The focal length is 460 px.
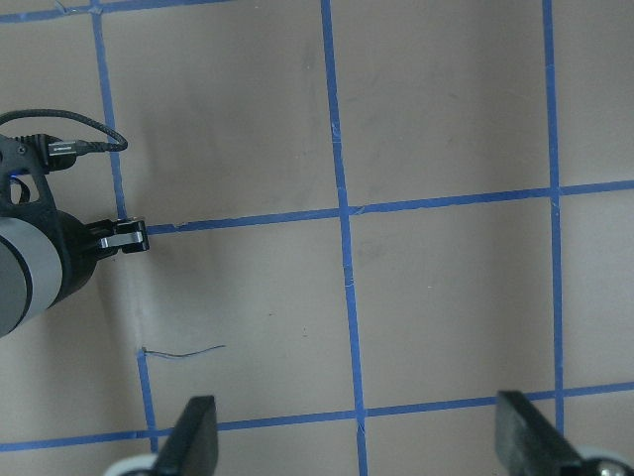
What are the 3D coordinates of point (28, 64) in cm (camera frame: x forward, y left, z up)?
(48.9, 31.1, 18.5)

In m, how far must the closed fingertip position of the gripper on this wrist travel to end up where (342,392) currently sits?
0.399

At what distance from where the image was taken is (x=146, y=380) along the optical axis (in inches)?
21.01

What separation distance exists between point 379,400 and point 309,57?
0.396 metres

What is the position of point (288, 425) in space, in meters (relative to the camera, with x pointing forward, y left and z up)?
(0.544, 0.036, -0.222)

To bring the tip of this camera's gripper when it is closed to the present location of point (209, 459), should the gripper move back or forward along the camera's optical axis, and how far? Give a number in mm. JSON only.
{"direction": "back", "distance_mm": 24}

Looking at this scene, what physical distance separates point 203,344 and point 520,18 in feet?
1.646

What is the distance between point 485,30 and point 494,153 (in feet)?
0.430

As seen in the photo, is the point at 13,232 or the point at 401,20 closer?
the point at 13,232

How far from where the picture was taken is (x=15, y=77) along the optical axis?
49.1cm

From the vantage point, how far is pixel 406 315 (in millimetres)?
530

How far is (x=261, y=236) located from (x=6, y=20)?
35.3 centimetres

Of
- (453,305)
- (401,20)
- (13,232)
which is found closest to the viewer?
(13,232)

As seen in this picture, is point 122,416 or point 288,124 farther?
point 122,416

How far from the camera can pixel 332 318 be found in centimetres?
52.9

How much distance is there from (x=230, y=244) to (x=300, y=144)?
0.136 metres

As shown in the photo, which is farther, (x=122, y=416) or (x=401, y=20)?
(x=122, y=416)

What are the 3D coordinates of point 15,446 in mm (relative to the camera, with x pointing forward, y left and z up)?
(540, 360, -247)

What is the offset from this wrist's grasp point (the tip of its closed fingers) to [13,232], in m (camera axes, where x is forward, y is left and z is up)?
(0.157, 0.223, 0.061)

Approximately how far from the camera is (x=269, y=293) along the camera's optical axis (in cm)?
52.4

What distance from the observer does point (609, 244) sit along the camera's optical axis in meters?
0.524

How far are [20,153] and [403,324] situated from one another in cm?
40.6

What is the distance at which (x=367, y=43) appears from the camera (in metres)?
0.493

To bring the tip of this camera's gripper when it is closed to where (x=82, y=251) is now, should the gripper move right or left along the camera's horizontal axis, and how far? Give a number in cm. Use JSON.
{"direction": "left", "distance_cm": 20.1}

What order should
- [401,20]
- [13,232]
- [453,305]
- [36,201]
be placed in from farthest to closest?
[453,305], [401,20], [36,201], [13,232]

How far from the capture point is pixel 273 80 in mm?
496

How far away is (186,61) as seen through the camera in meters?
0.492
